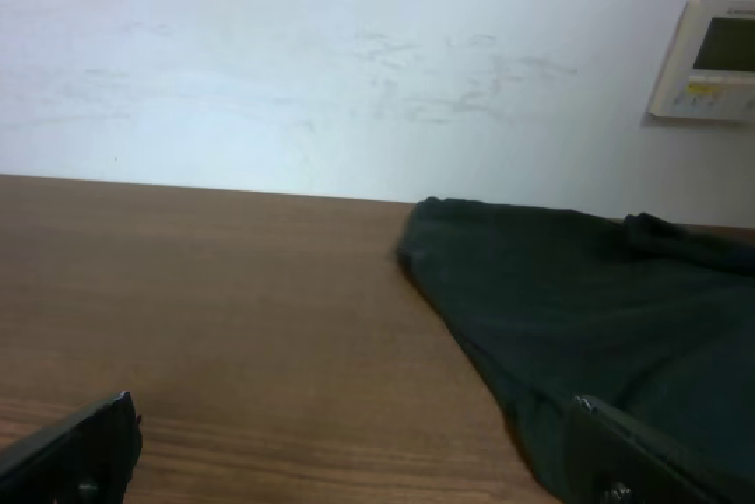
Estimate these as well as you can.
Where is the cloth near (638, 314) left-right relative to the gripper fingers, and how far?
Answer: right 240 mm
Please estimate how far the cloth lies ahead of the gripper tips along its pointing axis.
Answer: 251 mm
